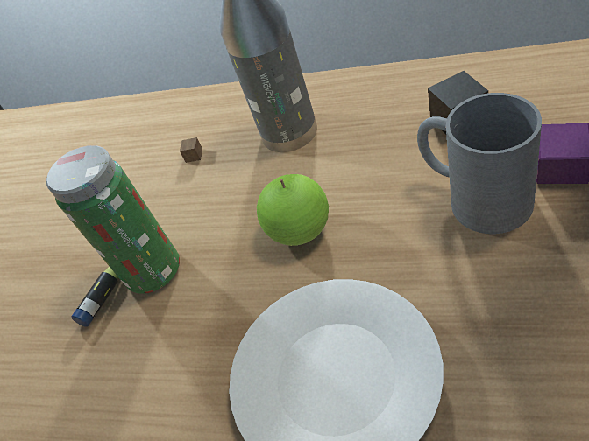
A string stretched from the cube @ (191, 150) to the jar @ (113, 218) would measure 20cm.
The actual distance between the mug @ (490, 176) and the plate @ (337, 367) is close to 20cm.
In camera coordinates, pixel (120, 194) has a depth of 49cm.
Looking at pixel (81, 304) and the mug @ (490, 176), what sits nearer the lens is the mug @ (490, 176).
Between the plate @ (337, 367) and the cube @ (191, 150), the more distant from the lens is the cube.
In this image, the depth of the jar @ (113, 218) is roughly 49cm.
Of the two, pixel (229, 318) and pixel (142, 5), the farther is pixel (142, 5).
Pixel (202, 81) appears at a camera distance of 115cm.
